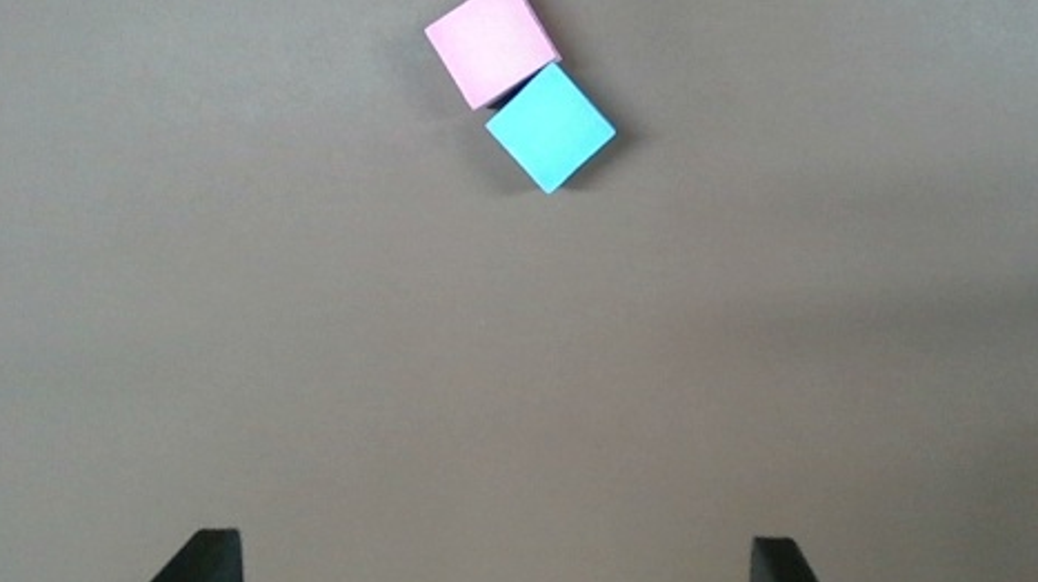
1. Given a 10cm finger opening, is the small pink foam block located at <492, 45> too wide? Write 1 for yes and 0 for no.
0
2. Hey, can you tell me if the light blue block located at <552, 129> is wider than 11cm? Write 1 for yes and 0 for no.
0
